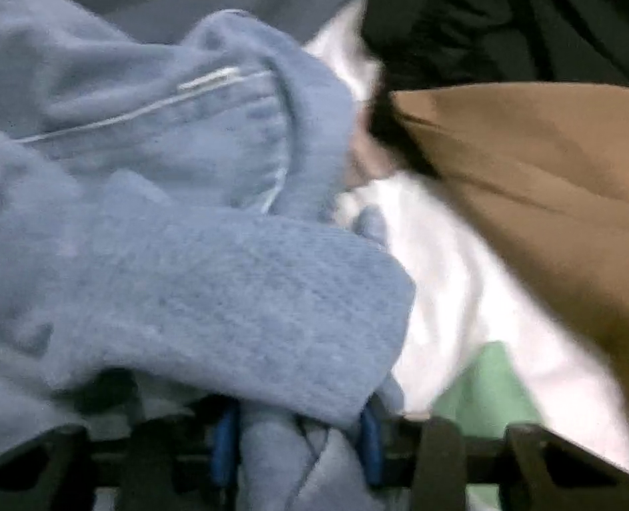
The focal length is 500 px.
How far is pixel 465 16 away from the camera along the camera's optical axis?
24.6 cm

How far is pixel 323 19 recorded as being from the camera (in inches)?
11.06

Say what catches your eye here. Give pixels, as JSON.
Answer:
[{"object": "light blue denim garment", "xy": [42, 183]}]

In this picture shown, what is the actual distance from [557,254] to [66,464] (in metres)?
0.18

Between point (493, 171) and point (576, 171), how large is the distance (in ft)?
0.14

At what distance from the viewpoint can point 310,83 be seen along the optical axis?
0.608ft

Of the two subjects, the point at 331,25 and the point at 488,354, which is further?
the point at 331,25

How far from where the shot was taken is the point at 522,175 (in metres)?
0.21

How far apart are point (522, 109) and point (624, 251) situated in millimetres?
87

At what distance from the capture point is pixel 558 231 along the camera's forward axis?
7.45 inches

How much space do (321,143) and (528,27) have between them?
0.16 meters

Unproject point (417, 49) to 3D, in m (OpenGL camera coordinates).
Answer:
(0.057, 0.113, -0.254)

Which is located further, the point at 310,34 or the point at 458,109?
the point at 310,34

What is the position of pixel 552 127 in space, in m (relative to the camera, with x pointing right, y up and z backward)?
(0.115, 0.062, -0.216)

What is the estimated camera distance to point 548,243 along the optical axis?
18.8 cm

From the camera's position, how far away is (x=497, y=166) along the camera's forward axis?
0.21m

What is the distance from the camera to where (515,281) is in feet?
0.64

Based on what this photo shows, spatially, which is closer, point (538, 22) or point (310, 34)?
point (538, 22)
